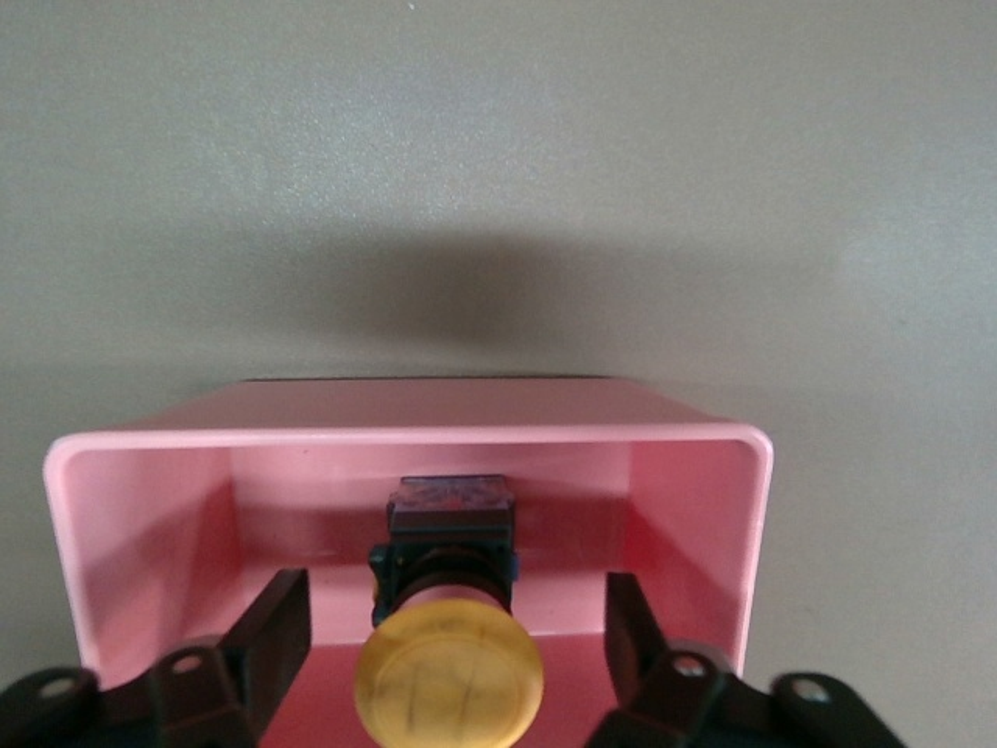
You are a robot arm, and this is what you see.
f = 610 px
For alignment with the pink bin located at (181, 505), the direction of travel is left.
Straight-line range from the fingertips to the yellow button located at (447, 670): 5 centimetres.
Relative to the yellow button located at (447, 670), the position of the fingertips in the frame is higher.
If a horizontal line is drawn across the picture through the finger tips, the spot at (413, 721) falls below it.
